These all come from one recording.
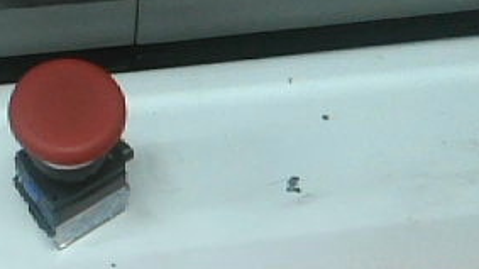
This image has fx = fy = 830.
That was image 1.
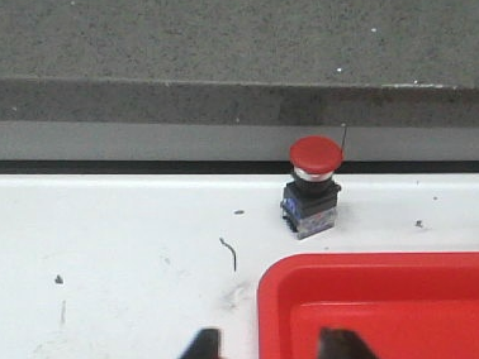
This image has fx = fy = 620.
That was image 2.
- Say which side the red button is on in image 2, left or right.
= right
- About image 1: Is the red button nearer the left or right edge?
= left
